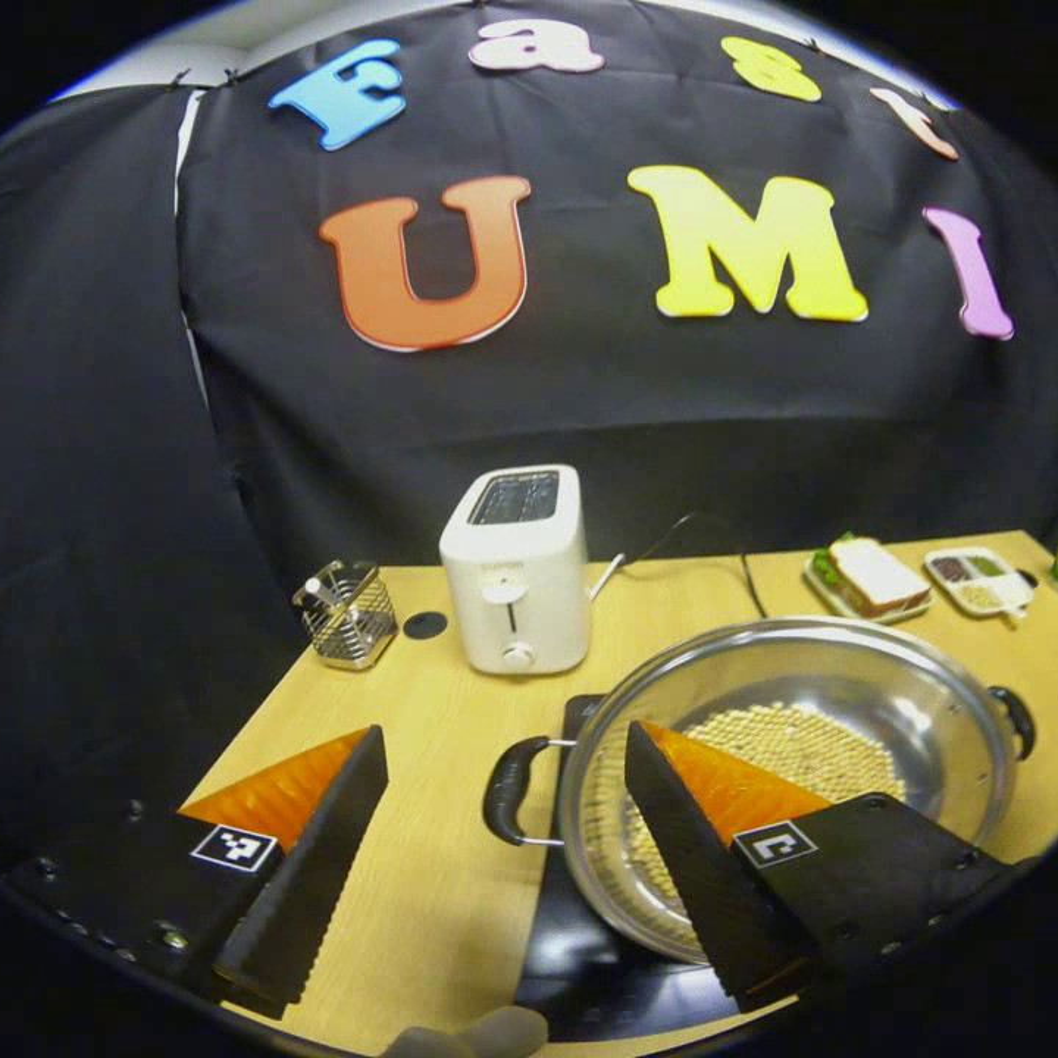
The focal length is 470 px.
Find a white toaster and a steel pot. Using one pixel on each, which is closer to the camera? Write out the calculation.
White toaster: pixel (519, 566), depth ≈ 37.7 cm
Steel pot: pixel (869, 691), depth ≈ 24.3 cm
Compare the depths: 24.3 < 37.7
Closer to the camera: steel pot
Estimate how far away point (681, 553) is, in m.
0.660
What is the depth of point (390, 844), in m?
0.265
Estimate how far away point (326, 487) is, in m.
0.685
